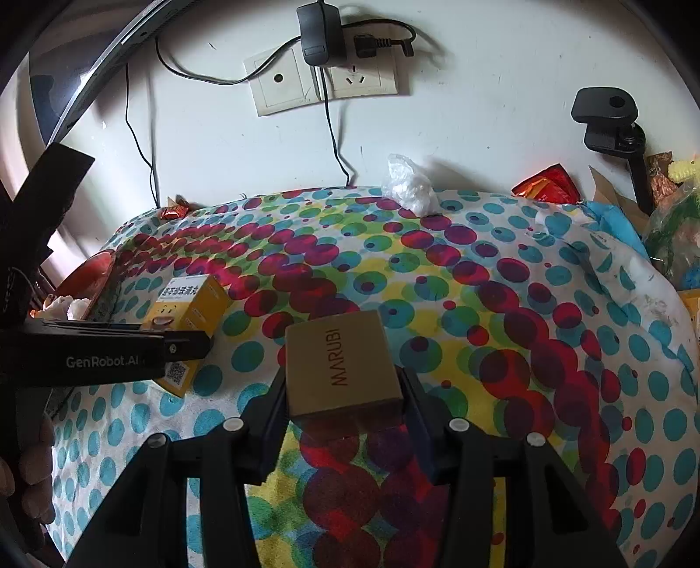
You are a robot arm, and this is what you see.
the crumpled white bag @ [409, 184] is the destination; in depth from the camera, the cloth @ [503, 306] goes farther
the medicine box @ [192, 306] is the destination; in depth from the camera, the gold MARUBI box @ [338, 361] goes farther
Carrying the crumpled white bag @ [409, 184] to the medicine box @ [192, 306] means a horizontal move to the left in the frame.
